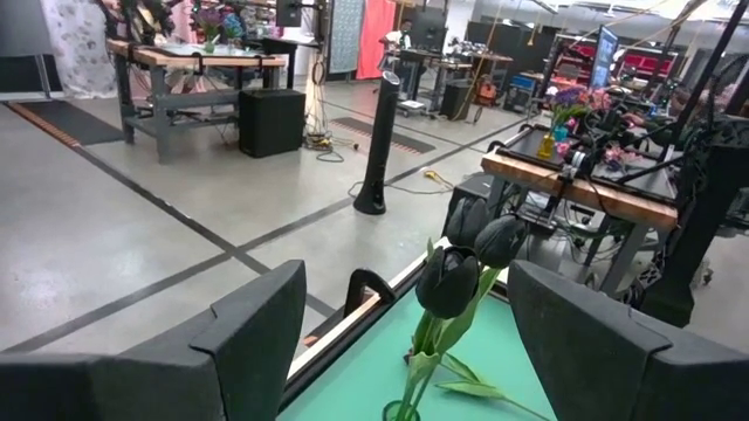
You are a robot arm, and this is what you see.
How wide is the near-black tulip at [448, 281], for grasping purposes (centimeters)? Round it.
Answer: 3 centimetres
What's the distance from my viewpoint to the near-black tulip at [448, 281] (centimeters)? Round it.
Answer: 22 centimetres
